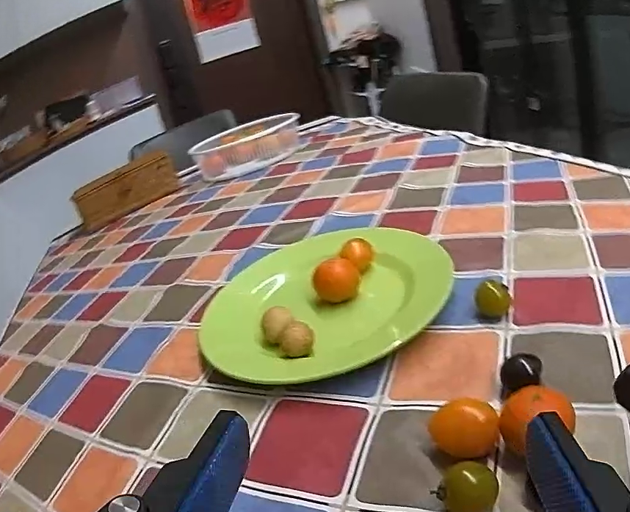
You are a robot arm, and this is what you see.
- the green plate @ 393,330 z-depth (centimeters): 30.9
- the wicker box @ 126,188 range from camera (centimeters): 97.0
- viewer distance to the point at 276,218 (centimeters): 62.9
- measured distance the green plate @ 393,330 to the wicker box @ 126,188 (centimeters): 85.0
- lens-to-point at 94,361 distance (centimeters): 42.9
